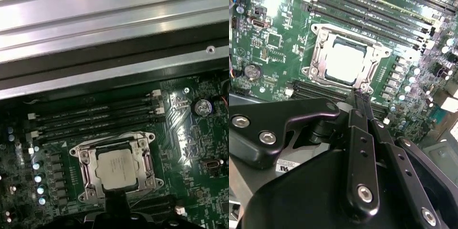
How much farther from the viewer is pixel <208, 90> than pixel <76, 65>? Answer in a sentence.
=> The range offset of pixel <208, 90> beyond pixel <76, 65> is 15.8 cm.
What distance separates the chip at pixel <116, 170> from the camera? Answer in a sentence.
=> The depth at the chip at pixel <116, 170> is 26.0 cm.
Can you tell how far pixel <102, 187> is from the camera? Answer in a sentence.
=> The range from the camera to pixel <102, 187> is 26.0 cm.
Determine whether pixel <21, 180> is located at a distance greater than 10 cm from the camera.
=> yep
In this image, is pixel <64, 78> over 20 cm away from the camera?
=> nope
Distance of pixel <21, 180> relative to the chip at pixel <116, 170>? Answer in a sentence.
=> The chip at pixel <116, 170> and pixel <21, 180> are 11.3 cm apart.
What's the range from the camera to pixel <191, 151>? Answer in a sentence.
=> The camera is separated from pixel <191, 151> by 27.3 cm.
